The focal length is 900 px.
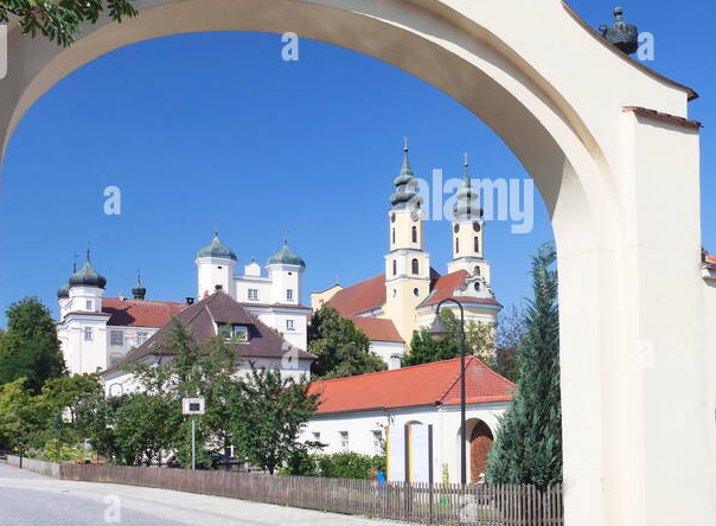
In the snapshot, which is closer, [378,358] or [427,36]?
[427,36]

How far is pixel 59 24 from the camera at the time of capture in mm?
4340

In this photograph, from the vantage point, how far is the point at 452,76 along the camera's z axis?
353 inches

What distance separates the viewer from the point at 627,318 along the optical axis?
874 centimetres

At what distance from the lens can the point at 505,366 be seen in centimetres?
4995

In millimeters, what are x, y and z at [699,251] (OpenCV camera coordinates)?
(3640, -121, 9226)

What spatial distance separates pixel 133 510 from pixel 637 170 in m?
19.9

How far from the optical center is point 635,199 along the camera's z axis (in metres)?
8.85

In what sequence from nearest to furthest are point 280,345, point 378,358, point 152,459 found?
point 152,459 < point 280,345 < point 378,358

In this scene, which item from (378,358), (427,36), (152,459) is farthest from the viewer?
(378,358)

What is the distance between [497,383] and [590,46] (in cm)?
2436

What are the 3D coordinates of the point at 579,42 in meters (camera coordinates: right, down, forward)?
(2.25, -2.25, 8.95)

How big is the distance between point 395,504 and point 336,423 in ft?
58.8

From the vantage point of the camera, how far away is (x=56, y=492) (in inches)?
1316

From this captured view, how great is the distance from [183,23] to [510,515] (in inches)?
521

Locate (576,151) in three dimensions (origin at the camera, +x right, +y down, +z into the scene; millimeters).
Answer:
(2225, -1137, 8933)

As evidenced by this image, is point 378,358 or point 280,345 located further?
point 378,358

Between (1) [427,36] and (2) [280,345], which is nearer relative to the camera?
(1) [427,36]

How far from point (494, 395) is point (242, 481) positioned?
29.2ft

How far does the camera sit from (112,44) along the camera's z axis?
24.7 feet

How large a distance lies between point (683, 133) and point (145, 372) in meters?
29.5

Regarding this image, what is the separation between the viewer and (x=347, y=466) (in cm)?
3243

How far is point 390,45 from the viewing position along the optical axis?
339 inches
